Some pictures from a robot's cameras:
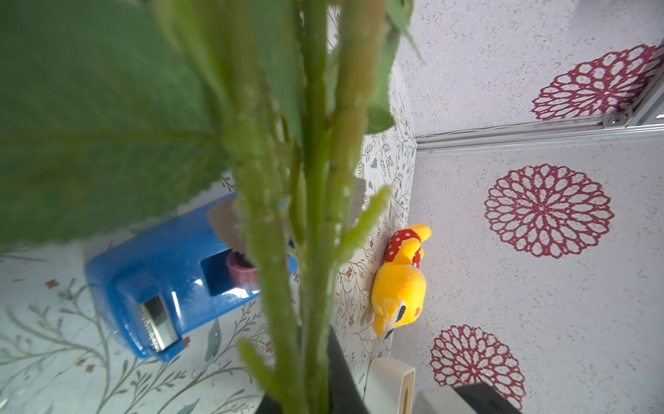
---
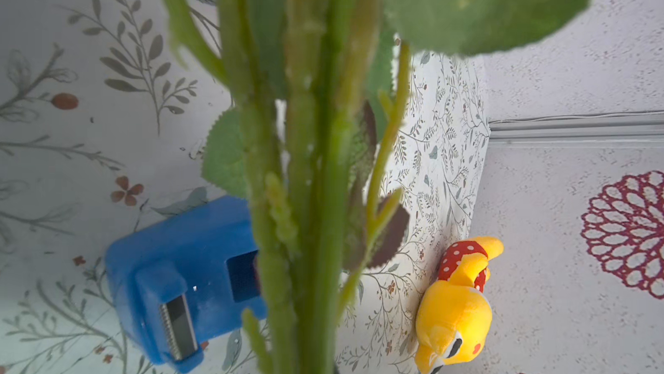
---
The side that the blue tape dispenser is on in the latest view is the left.
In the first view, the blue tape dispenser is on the left.
